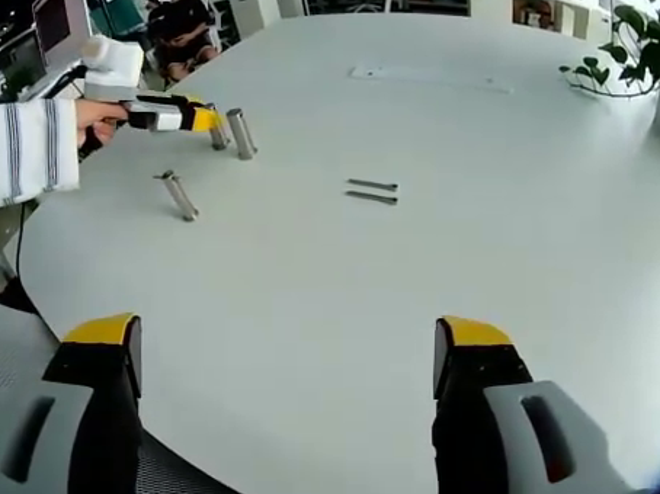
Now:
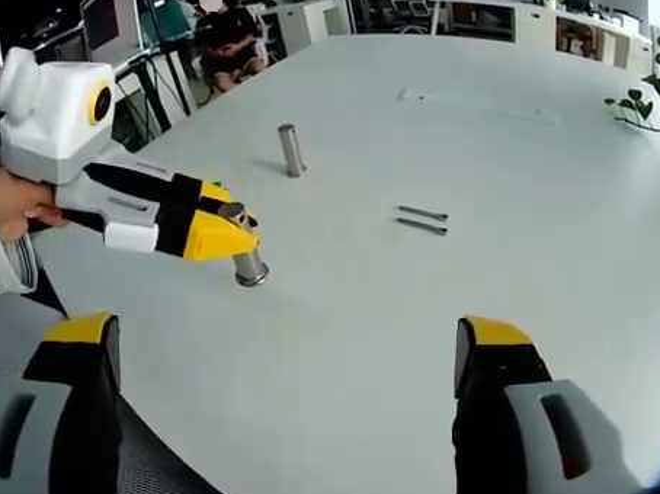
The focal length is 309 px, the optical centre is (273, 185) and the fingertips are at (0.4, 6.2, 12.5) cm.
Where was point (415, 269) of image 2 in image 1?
[367, 241]
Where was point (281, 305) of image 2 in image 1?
[240, 287]
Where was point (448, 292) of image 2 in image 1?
[402, 265]
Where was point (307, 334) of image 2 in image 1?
[267, 314]
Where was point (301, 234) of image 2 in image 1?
[254, 215]
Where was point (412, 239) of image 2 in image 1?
[363, 211]
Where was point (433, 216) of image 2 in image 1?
[383, 187]
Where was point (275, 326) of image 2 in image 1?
[236, 307]
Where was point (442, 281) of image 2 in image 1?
[395, 252]
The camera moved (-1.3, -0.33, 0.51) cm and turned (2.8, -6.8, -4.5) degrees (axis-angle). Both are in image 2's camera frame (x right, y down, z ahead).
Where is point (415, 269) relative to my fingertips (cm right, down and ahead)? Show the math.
In image 1: (367, 241)
Lens distortion: too large to triangulate
Depth by eye ~ 23.4 cm
Right of the camera ~ 11.9 cm
Down from the camera ~ 7.1 cm
From the fingertips = (right, down, depth) - fingertips = (11.9, 7.1, 23.4) - (0.4, 6.2, 12.5) = (11.5, 0.9, 10.9) cm
If I closed now, would that point be between the fingertips? no
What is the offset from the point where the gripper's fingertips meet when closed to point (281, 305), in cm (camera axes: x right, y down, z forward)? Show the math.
In image 1: (240, 287)
Lens distortion: too large to triangulate
Depth by eye ~ 24.2 cm
Right of the camera ~ 0.7 cm
Down from the camera ~ 10.0 cm
From the fingertips = (right, down, depth) - fingertips = (0.7, 10.0, 24.2) - (0.4, 6.2, 12.5) = (0.3, 3.8, 11.7) cm
If I closed now, would that point be between the fingertips? no
